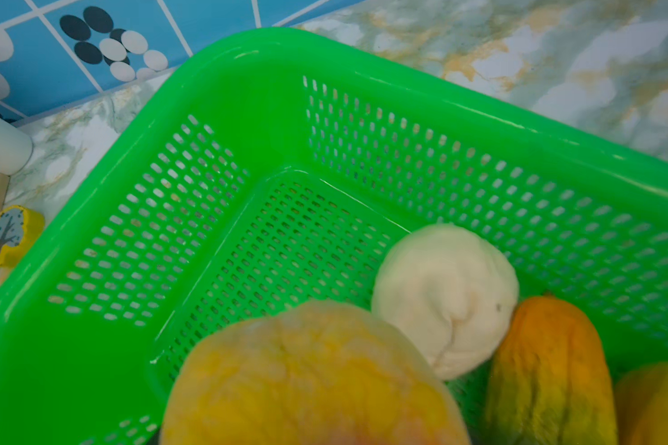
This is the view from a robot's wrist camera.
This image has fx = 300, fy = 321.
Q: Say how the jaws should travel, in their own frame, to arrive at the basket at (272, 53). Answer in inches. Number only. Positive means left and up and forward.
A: 0.7, 3.7, 5.7
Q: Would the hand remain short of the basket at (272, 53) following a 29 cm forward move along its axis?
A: no
